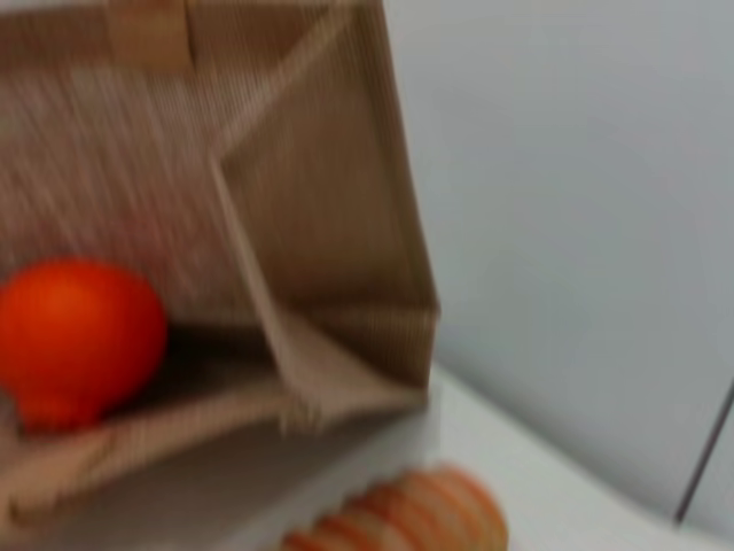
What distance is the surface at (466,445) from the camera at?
16.4 in
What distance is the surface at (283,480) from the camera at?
14.1 in
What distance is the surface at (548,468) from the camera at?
16.1 in
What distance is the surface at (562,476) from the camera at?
16.0 in
